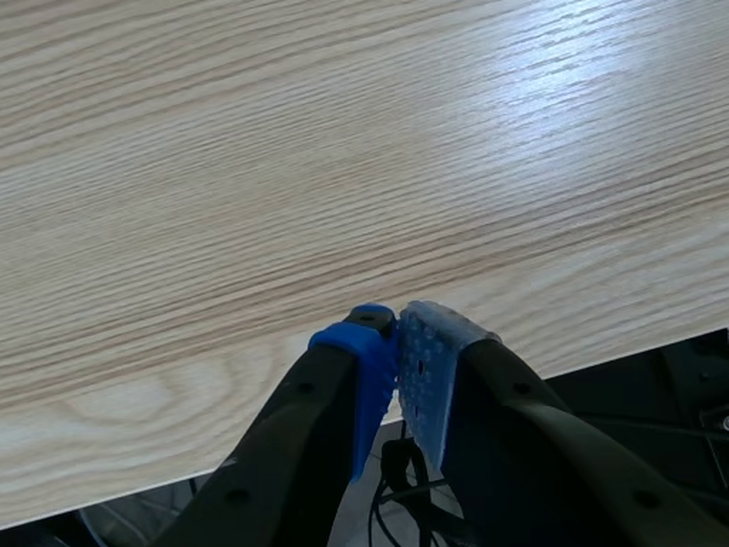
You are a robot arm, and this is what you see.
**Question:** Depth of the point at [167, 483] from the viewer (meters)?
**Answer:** approximately 0.171 meters

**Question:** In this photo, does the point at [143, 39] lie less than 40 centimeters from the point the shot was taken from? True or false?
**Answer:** true

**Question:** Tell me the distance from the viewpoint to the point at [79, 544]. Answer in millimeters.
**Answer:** approximately 784 millimeters

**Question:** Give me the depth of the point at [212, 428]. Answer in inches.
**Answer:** approximately 6.8 inches

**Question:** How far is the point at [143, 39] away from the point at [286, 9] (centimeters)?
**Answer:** approximately 5.3 centimeters

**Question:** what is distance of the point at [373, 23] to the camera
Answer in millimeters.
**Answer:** approximately 197 millimeters

